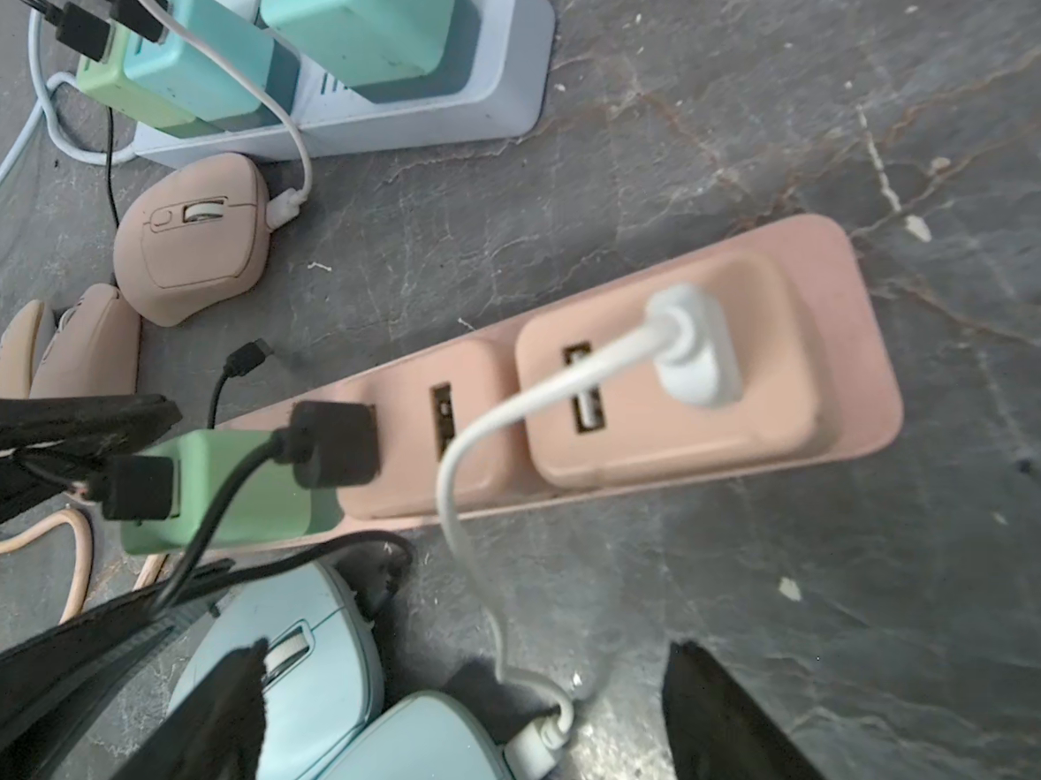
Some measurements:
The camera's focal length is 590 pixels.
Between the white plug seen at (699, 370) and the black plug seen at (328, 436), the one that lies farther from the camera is the black plug.
